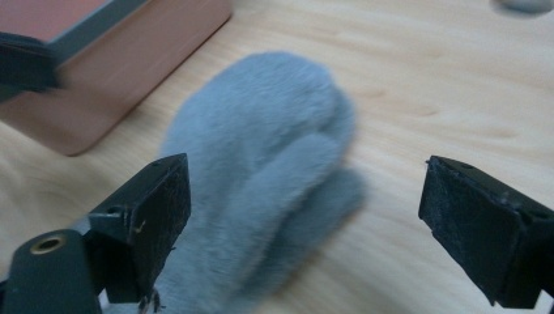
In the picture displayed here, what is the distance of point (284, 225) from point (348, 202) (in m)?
0.044

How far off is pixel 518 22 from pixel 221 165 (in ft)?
0.957

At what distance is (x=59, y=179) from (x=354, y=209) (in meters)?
0.245

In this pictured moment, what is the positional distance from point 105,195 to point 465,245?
0.787ft

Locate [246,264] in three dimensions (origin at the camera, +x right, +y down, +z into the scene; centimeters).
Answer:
(-1.7, 6.0, 15.9)

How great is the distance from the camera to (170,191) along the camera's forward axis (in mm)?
84

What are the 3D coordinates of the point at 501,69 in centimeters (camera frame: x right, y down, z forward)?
(18.3, -7.1, 22.9)

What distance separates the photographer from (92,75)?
0.741ft

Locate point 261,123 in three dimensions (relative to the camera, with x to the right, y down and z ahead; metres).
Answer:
(-0.009, -0.022, 0.183)

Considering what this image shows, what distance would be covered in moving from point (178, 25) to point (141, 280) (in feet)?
0.877

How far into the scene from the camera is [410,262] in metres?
0.165

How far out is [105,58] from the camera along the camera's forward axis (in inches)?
9.00

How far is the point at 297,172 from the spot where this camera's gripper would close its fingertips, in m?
0.060

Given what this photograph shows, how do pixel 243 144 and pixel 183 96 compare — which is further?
pixel 183 96

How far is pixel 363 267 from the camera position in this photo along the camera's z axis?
0.551 feet

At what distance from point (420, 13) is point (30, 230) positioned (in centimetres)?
39.7

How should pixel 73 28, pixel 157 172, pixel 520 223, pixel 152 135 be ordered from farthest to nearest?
pixel 152 135, pixel 73 28, pixel 157 172, pixel 520 223

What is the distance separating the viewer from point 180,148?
7.32 inches

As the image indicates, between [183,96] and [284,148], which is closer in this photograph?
[284,148]

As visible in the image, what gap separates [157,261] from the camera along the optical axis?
0.076 m

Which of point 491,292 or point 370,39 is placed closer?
point 491,292

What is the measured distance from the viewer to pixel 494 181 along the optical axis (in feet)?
0.240

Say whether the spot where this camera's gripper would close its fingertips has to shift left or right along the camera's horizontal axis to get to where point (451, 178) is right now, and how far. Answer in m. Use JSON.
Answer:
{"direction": "right", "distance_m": 0.041}

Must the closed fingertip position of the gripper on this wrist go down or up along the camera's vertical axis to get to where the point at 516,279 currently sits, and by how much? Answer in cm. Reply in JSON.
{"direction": "down", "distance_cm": 1.9}

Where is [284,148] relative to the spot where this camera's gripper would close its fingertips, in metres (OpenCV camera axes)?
(-0.004, -0.014, 0.071)

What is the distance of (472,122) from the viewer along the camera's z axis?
20.7cm

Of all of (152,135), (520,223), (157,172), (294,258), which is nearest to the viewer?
(520,223)
